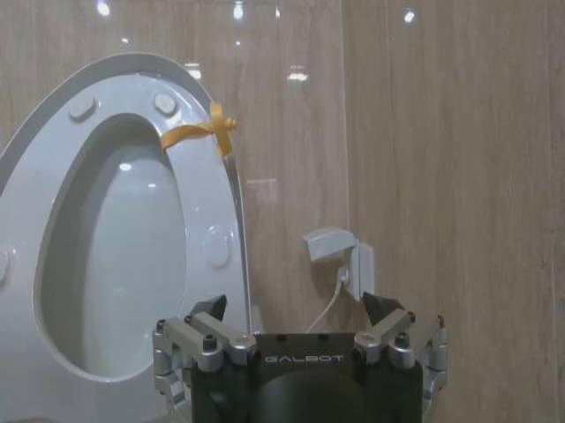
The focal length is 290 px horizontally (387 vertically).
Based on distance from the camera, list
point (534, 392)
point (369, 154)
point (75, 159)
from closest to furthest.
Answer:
point (534, 392) → point (75, 159) → point (369, 154)

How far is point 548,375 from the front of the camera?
284 mm

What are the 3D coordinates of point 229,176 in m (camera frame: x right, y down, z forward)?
(-0.088, -0.050, 0.456)

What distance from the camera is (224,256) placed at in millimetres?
381

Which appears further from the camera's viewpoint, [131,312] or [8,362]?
[131,312]

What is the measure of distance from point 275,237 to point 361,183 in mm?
243

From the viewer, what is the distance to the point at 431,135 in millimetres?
451

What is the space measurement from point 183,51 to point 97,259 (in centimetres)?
46.0

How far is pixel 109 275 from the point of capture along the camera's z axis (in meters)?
0.440

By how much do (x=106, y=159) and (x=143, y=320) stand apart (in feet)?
0.662

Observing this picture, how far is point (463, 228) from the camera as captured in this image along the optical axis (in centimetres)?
38.9

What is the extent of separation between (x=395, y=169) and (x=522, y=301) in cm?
29.7

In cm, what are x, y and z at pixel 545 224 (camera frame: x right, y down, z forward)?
(26.0, 0.4, 28.0)

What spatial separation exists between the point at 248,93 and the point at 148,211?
373mm

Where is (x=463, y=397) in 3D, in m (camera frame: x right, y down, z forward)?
(0.257, 0.195, 0.404)

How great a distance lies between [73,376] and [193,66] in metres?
0.576

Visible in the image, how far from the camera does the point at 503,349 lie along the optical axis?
33.3cm

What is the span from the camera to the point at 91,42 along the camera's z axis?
691 mm

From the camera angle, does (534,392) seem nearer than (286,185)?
Yes

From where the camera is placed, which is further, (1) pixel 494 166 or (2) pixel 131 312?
(2) pixel 131 312

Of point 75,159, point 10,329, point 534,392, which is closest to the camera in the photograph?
point 534,392

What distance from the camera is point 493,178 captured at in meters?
0.338

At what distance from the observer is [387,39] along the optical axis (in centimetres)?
57.4
